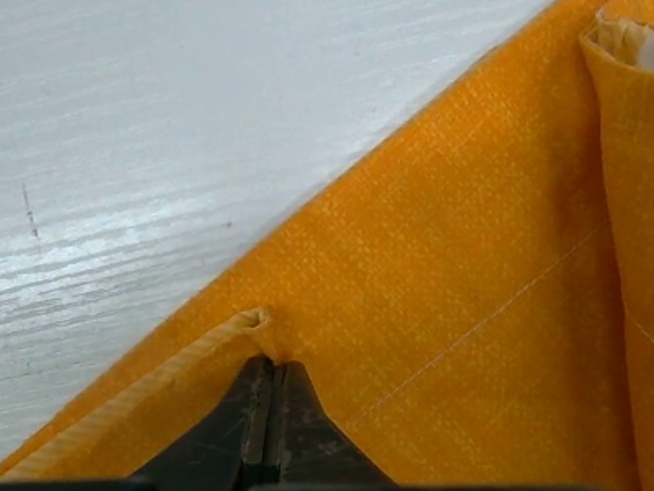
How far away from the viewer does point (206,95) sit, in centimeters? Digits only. 14.3
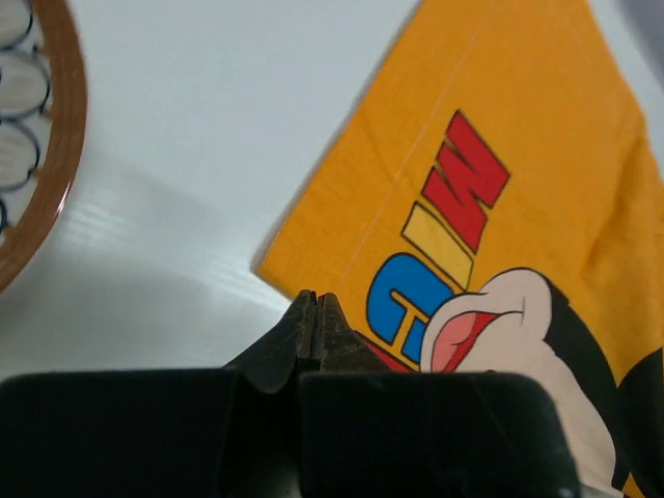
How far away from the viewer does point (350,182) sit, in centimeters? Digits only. 24.2
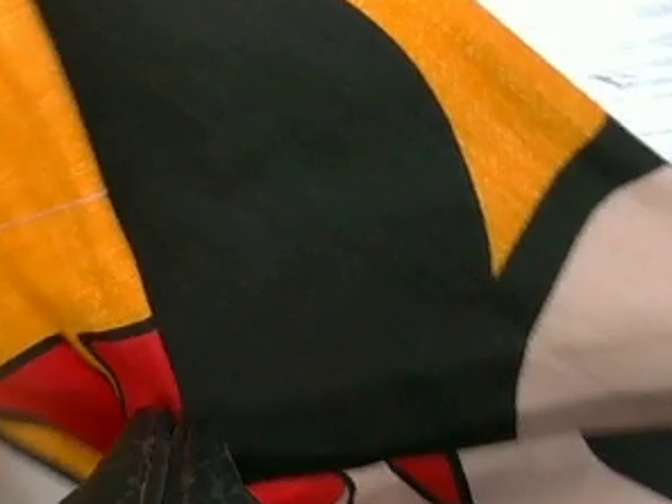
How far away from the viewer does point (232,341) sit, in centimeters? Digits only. 16.1
